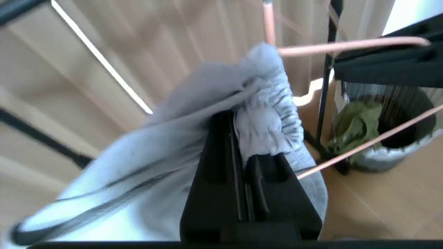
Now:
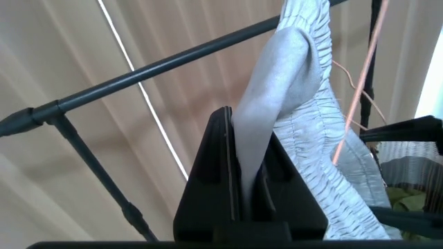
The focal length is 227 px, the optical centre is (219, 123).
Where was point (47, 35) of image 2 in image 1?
out of view
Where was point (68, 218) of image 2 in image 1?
[33, 171]
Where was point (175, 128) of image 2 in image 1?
[122, 63]
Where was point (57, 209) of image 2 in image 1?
[16, 164]
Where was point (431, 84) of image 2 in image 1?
out of view
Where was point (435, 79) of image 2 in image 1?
out of view
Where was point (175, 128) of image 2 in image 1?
[122, 62]
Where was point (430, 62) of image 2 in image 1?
out of view
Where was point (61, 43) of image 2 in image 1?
out of view
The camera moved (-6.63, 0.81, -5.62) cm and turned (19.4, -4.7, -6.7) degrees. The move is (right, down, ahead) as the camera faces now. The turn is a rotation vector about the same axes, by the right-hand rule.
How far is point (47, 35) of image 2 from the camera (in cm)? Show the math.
In image 1: out of view, so can't triangulate
Depth by eye ≈ 50.8 cm
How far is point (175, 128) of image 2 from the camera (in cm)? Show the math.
In image 1: (122, 63)
Lens distortion: small
Corrected for the turn = (122, 63) rotated by (-19.4, 4.7, 6.7) degrees = (149, 133)
Disparity in x = 149 - 175 = -26 px
Pixels from centre = 149 - 219 = -70 px
Depth = (focal length * move right - pixels from centre * move ahead) / disparity = (227 * (-6.63) - (-70) * (-5.62)) / (-26) = (-1505.01 - 393.4) / (-26) = -1898.41 / (-26) = 73.0 cm
